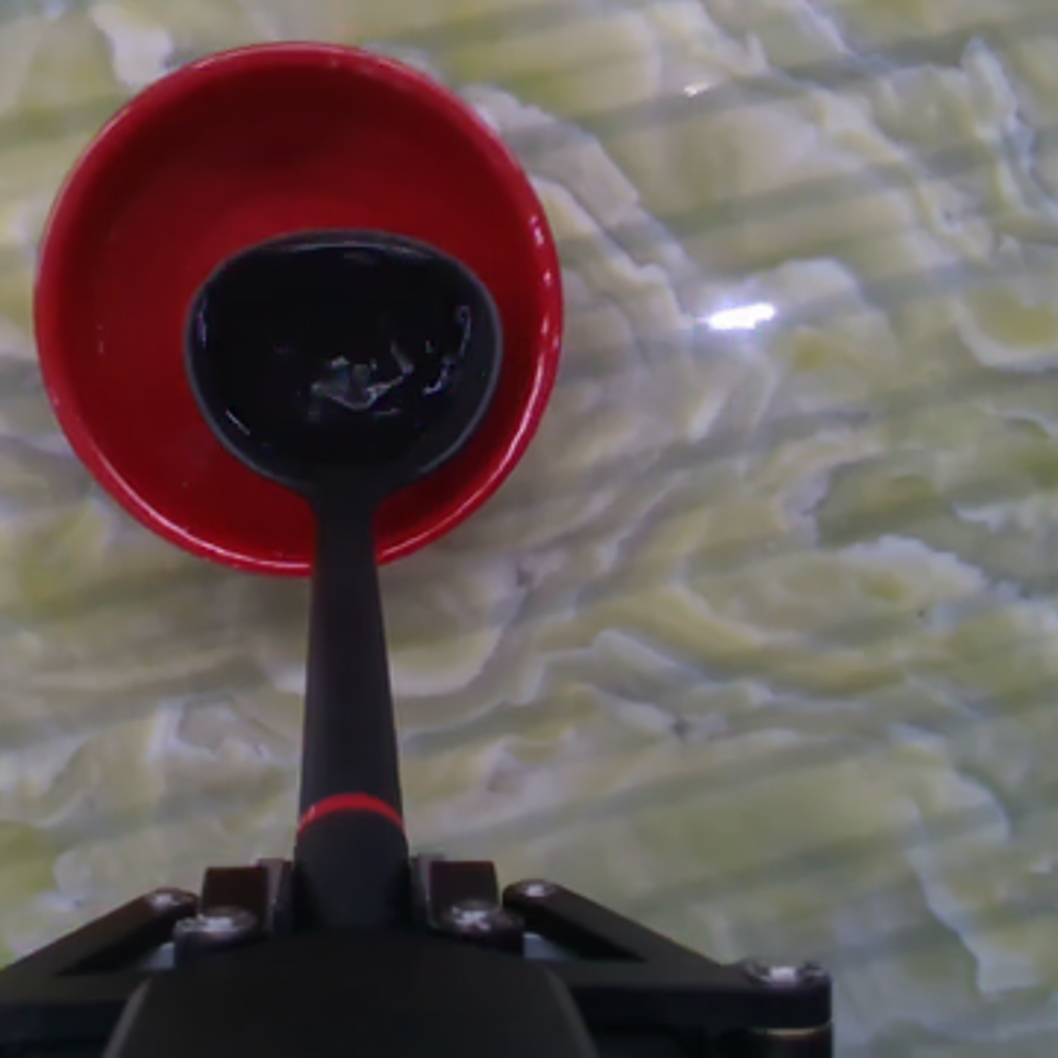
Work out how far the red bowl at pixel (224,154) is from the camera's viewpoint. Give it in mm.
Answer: 431 mm
